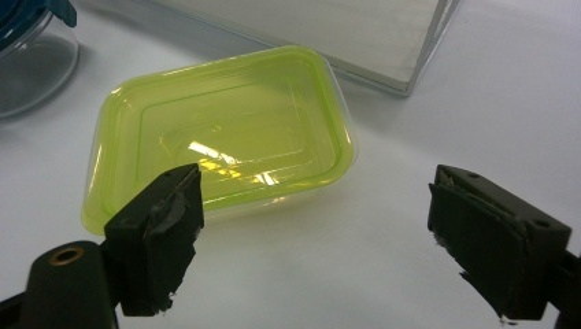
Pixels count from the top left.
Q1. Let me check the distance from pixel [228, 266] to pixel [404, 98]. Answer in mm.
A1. I get 187 mm.

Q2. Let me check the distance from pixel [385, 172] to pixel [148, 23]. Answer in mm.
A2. I get 294 mm.

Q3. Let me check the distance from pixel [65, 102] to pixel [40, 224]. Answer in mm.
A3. I get 120 mm.

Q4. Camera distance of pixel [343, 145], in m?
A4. Roughly 0.169 m.

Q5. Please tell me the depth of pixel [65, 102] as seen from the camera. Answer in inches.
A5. About 10.9 in from the camera.

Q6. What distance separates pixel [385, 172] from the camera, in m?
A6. Estimated at 0.214 m.

